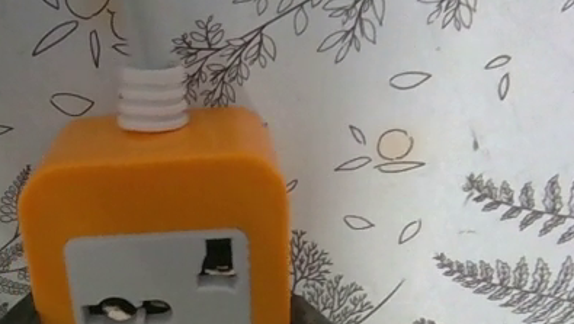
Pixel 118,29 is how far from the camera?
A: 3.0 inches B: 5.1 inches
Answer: B
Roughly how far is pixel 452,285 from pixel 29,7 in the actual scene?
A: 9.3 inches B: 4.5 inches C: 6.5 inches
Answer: B
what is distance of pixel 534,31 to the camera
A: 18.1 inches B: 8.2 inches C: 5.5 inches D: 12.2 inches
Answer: C
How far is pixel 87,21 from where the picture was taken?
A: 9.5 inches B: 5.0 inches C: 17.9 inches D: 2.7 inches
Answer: B
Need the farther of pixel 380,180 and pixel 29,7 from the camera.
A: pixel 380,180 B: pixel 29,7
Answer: A
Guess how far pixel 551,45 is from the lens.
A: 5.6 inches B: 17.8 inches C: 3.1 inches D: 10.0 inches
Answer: A
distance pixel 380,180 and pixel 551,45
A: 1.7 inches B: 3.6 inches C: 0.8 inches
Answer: A
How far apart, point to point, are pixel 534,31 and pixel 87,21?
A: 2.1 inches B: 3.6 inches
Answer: B
